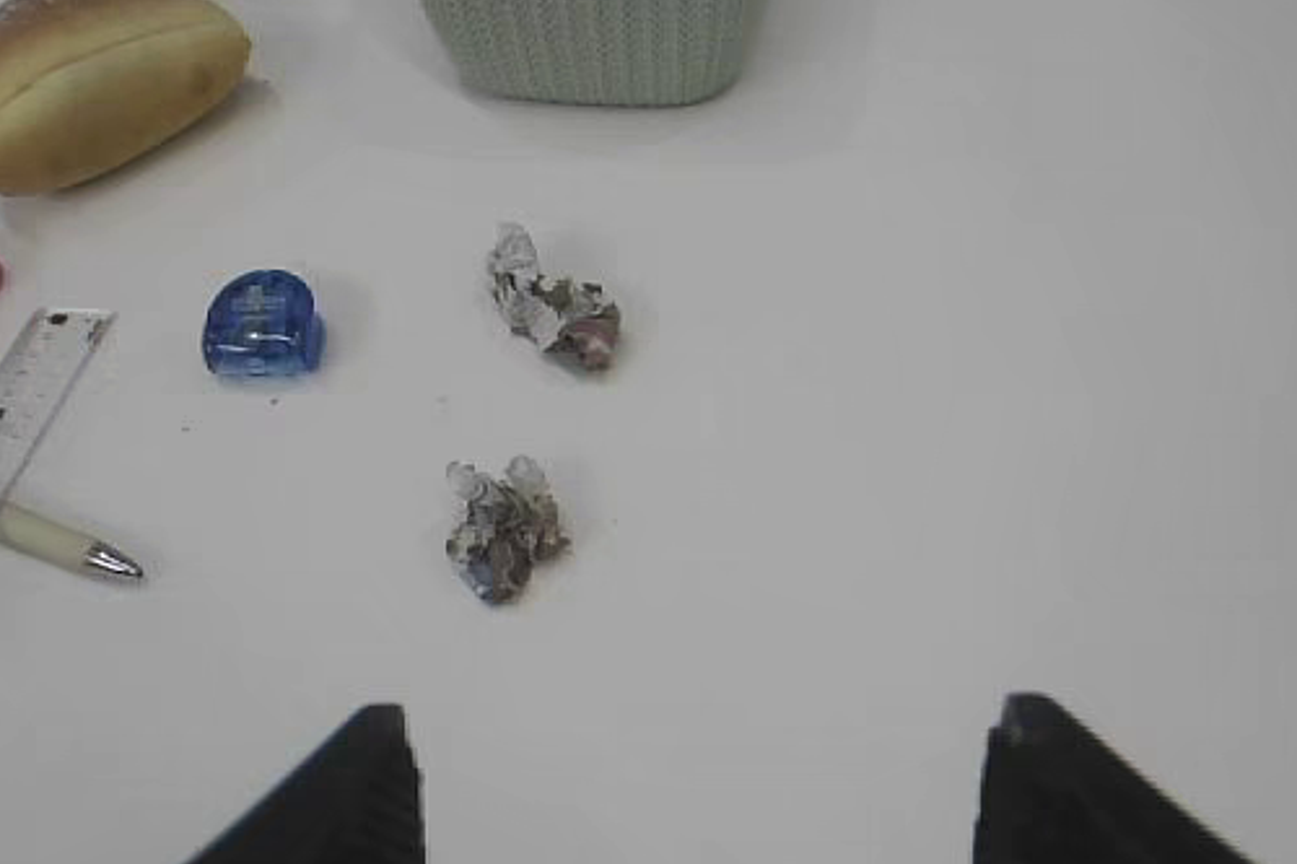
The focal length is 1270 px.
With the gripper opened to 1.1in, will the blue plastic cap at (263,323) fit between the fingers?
No.
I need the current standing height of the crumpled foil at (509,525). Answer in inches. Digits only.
1.1
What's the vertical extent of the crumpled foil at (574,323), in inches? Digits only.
1.1
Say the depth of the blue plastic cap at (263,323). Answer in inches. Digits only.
17.2
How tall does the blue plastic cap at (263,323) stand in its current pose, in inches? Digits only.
0.8
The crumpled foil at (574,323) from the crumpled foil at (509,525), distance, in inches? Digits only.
3.2
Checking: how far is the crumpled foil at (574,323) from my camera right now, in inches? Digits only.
17.1
